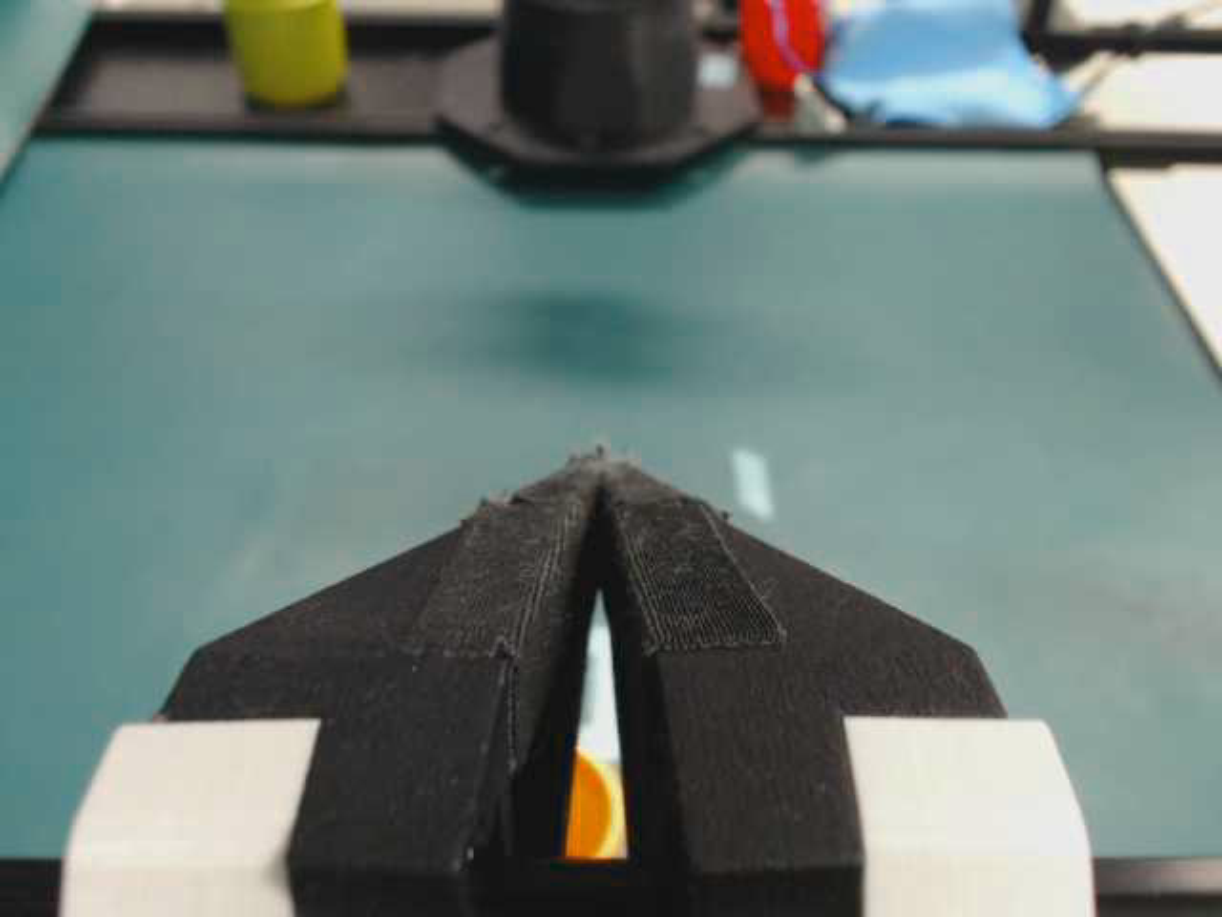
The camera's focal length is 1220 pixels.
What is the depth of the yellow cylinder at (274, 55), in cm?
84.9
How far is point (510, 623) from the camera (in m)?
0.075
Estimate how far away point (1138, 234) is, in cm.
76.5
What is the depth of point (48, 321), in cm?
65.0
